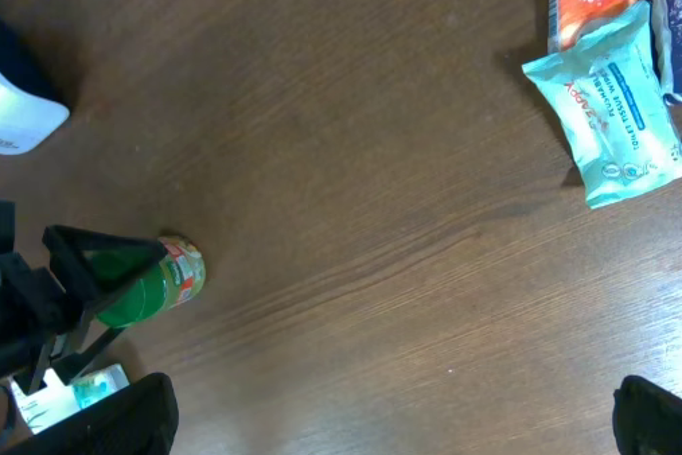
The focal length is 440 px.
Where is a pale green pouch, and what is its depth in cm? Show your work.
Position in the image: (596, 80)
Edge pixels: (585, 35), (658, 188)
Size in the image = √((658 − 585)² + (188 − 35)²) = 170 px
Real size ≈ 11.6 cm
Depth = focal length × real size ÷ size in the image = 440 × 11.6 ÷ 170 = 30.0 cm
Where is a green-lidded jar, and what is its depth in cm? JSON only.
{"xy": [168, 286], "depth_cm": 36.6}
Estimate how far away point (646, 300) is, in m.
0.346
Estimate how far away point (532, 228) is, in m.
0.356
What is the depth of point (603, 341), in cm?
35.9
